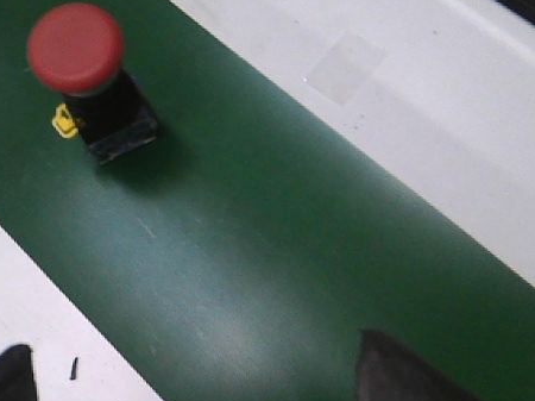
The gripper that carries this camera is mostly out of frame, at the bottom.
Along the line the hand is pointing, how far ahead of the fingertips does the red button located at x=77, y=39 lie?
12.1 cm
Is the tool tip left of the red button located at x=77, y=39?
no
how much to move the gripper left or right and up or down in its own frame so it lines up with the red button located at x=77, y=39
left by 4.4 cm, up by 5.8 cm
